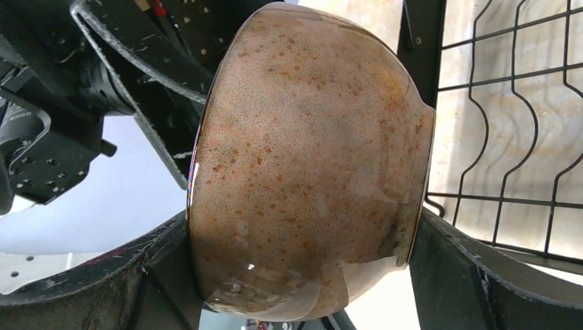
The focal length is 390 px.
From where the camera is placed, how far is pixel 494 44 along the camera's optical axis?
308mm

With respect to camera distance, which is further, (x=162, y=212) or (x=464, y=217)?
(x=162, y=212)

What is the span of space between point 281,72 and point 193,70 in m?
0.07

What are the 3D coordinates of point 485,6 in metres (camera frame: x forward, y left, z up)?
(0.321, -0.170, 0.138)

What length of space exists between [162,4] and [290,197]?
0.440 feet

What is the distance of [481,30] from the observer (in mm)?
321

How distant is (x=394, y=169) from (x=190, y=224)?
62 mm

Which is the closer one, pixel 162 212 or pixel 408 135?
pixel 408 135

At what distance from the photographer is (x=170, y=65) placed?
16.3 centimetres

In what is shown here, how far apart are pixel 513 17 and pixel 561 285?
297mm

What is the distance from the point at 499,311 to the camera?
0.07 meters

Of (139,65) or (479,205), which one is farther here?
(479,205)

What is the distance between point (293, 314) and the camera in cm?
12.3

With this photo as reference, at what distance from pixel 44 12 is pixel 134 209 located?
1.988ft

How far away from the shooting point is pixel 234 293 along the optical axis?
0.383 feet

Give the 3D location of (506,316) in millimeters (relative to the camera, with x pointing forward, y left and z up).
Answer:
(68, -39, -28)

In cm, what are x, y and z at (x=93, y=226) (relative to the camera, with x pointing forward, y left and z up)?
(75.9, 37.7, -11.7)

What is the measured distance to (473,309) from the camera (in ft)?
0.27

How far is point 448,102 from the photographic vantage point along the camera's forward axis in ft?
1.12

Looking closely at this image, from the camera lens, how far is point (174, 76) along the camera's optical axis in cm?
16.2

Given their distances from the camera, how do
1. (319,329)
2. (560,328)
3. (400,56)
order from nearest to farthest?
1. (560,328)
2. (400,56)
3. (319,329)

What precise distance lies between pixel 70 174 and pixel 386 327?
30.6 cm

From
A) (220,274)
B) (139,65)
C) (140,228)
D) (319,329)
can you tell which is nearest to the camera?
(220,274)
